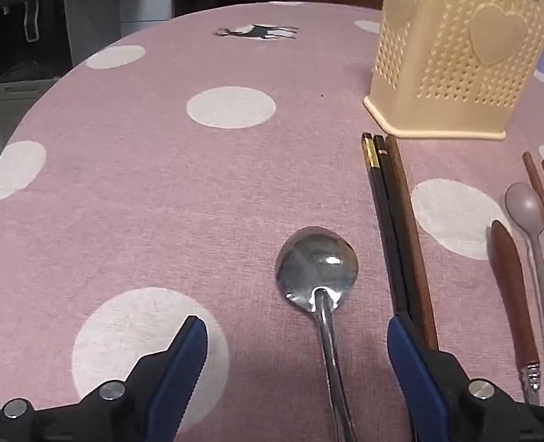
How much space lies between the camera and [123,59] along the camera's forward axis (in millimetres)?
348

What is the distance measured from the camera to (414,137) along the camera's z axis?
25.6 centimetres

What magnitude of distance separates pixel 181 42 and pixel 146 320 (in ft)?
1.14

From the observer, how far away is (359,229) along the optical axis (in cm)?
19.0

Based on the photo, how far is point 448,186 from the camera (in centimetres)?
22.0

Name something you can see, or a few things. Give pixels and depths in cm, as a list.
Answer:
- pink dotted table (156, 163): 22.2 cm
- brown-handled spoon (509, 279): 15.9 cm
- grey plastic spoon (527, 215): 19.1 cm

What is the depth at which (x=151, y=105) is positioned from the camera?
273mm

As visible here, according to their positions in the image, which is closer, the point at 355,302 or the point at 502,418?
the point at 502,418

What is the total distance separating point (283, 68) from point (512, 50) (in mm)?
214

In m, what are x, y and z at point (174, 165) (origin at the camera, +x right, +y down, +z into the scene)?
(-0.062, -0.035, 0.220)

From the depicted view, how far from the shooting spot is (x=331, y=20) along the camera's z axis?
0.48 meters

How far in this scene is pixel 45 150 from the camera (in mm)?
231

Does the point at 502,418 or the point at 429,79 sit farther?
the point at 429,79

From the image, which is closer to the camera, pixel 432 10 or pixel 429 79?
pixel 432 10

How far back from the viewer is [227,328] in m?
0.15

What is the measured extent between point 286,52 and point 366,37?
145 millimetres

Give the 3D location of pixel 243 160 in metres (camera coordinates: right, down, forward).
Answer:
(-0.018, -0.038, 0.225)

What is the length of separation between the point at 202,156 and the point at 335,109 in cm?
11.9
